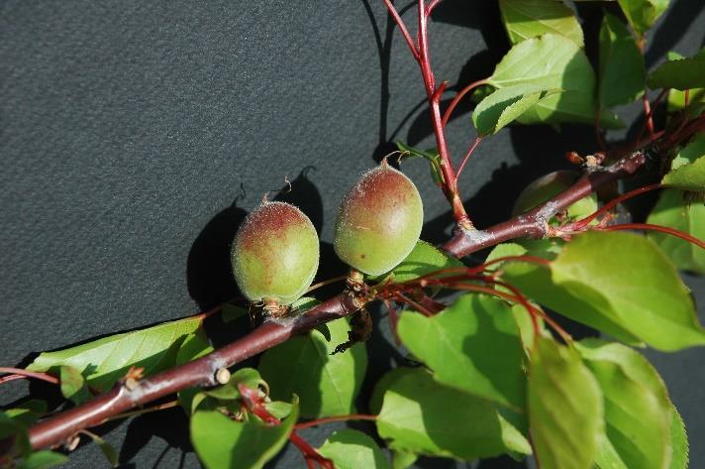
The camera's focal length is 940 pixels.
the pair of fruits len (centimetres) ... 5.2
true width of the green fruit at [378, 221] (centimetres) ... 2.2
